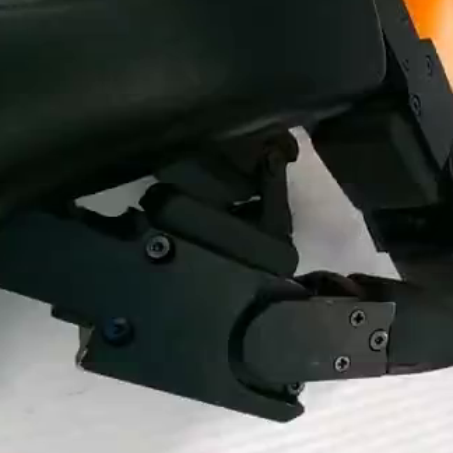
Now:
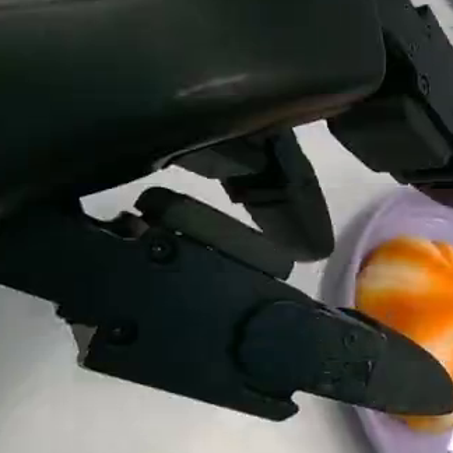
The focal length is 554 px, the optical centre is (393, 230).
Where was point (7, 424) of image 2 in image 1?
hidden
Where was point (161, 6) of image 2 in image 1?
on the gripper
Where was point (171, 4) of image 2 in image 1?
on the gripper
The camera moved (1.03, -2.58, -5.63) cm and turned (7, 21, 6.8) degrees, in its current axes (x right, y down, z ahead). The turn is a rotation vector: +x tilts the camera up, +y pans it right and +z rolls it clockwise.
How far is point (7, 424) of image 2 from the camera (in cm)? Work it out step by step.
In image 1: hidden, so can't triangulate
Estimated depth ≈ 18.6 cm
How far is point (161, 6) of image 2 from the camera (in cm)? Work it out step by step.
In image 1: it moves with the camera, so can't triangulate
Estimated depth ≈ 6.2 cm
